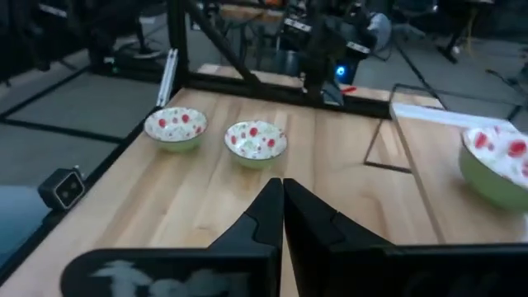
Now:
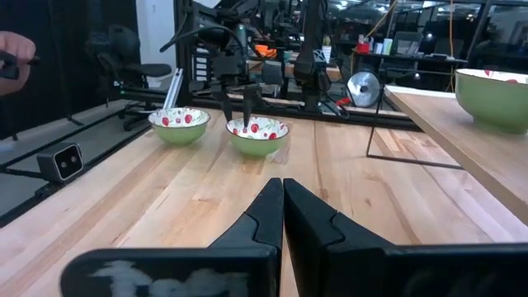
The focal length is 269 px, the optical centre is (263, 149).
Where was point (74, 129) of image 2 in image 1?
[67, 75]
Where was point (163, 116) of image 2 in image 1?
[160, 118]
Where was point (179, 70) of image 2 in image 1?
[173, 51]
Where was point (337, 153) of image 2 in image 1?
[335, 160]
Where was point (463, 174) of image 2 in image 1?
hidden
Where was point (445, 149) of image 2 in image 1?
[435, 230]
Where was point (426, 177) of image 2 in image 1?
[419, 193]
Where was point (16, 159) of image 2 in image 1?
[13, 109]
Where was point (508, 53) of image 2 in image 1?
out of view
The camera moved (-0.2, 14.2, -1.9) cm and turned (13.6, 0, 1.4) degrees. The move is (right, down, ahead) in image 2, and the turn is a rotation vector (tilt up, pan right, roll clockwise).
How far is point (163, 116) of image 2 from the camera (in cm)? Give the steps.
Match in image 1: (160, 118)
Lens distortion: small
Without the rotation = (160, 118) rotated by (-13.6, 0, -1.4) degrees = (160, 185)
Parallax in y = 185 - 116 = 69 px
Pixels from centre = 185 - 149 = 36 px
Depth = (focal length * move down - pixels from centre * move ahead) / parallax = (269 * 14.2 - 36 * (-1.9)) / 69 = (3819.8 - (-68.4)) / 69 = 3888.2 / 69 = 56.4 cm
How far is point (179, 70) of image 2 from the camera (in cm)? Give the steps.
Match in image 1: (173, 51)
Lens distortion: small
Without the rotation = (173, 51) rotated by (-13.6, 0, -1.4) degrees = (176, 121)
Parallax in y = 121 - 70 = 51 px
Pixels from centre = 121 - 149 = -28 px
Depth = (focal length * move down - pixels from centre * move ahead) / parallax = (269 * 14.2 - (-28) * (-1.9)) / 51 = (3819.8 - 53.2) / 51 = 3766.6 / 51 = 73.9 cm
